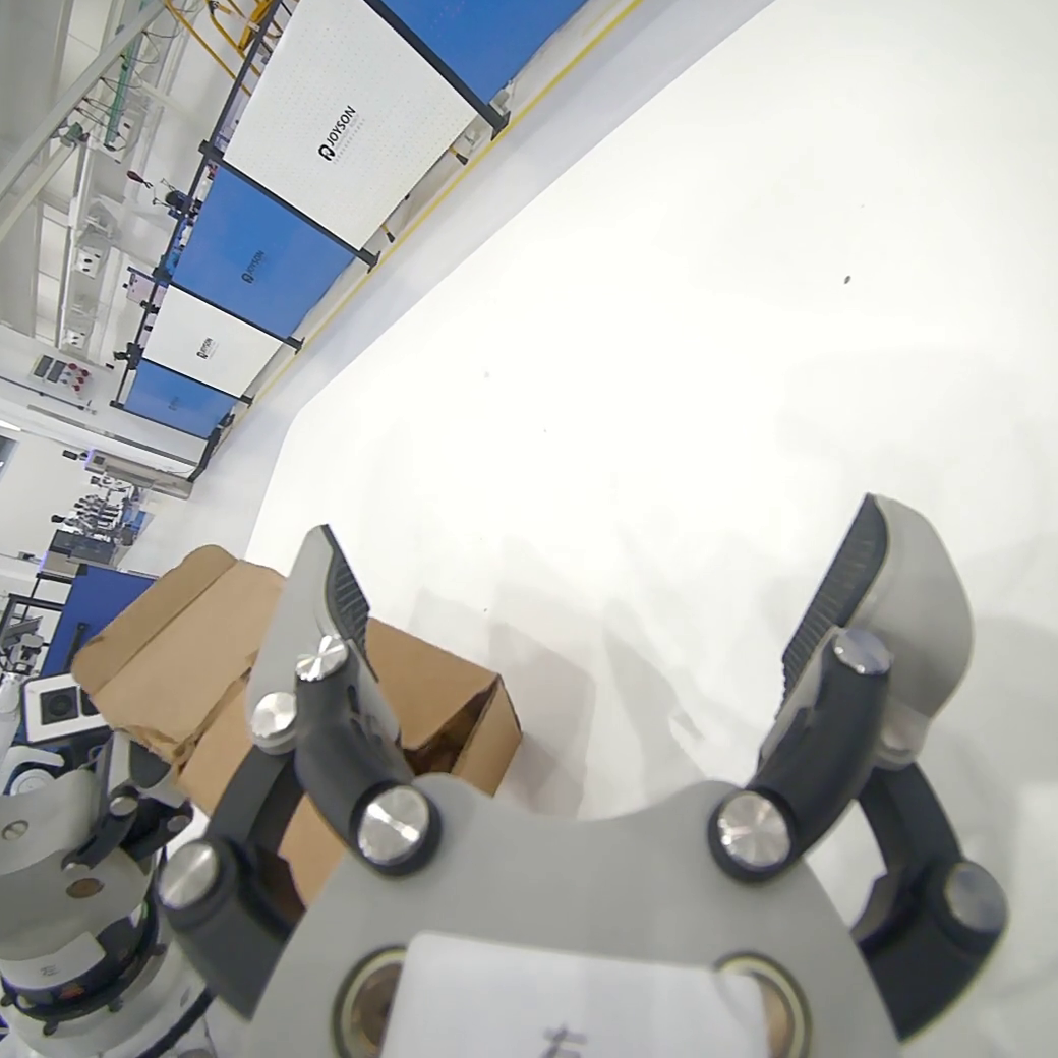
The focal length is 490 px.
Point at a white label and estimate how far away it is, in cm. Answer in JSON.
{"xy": [465, 996], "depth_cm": 4.4}
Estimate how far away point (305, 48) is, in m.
2.470
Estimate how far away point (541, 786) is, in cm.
20.9
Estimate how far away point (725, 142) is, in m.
0.283
